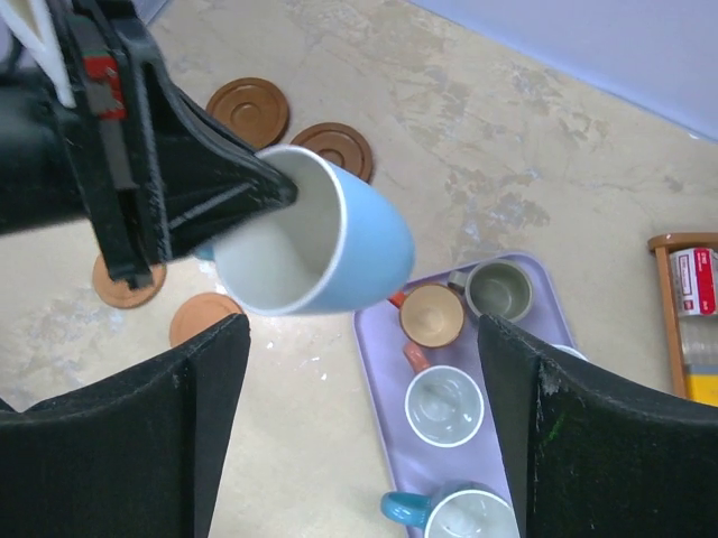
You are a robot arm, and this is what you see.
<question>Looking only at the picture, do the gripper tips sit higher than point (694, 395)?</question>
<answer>Yes.</answer>
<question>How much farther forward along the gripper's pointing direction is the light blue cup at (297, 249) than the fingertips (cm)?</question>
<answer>Approximately 9.3 centimetres.</answer>
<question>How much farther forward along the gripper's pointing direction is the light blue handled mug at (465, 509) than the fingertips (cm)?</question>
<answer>Approximately 1.0 centimetres.</answer>
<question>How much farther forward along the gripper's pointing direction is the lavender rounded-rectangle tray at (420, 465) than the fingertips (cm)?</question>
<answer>Approximately 4.9 centimetres.</answer>
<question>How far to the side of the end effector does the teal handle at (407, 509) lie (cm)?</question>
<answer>Right 3.6 centimetres.</answer>
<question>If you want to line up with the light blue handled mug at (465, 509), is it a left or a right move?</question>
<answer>Right.</answer>
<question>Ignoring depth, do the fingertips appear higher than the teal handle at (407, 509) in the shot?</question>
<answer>Yes.</answer>
